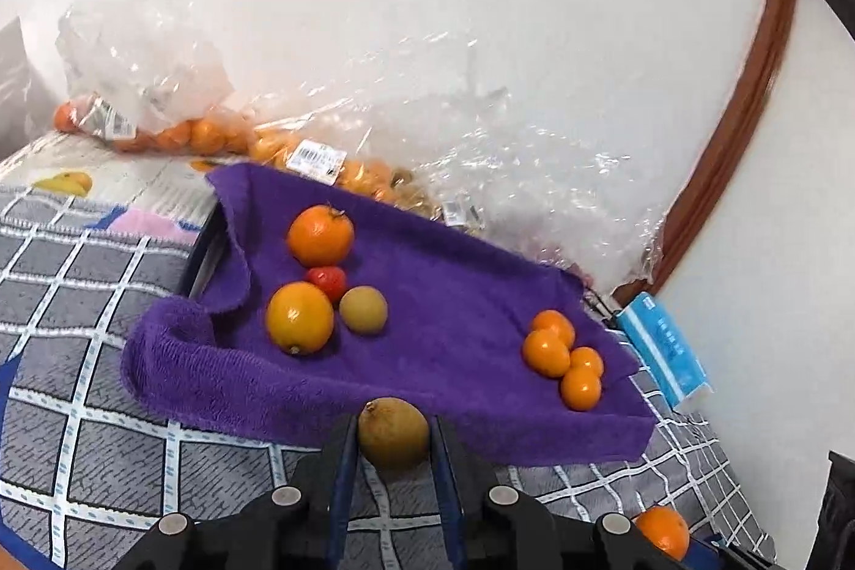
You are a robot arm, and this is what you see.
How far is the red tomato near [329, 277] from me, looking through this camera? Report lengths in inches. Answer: 8.1
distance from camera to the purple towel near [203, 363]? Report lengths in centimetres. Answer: 11.7
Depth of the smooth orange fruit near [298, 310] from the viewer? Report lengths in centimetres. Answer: 16.6
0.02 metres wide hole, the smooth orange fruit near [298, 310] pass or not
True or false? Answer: False
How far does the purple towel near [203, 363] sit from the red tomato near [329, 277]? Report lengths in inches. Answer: 4.0
